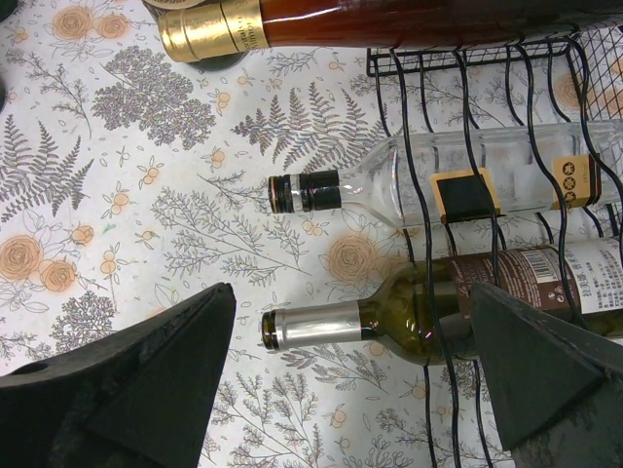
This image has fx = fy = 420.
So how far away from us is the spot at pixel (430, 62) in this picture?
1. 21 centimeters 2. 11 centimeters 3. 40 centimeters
3
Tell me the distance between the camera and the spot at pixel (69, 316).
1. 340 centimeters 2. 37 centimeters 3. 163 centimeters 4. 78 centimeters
2
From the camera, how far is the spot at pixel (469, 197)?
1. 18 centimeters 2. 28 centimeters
2
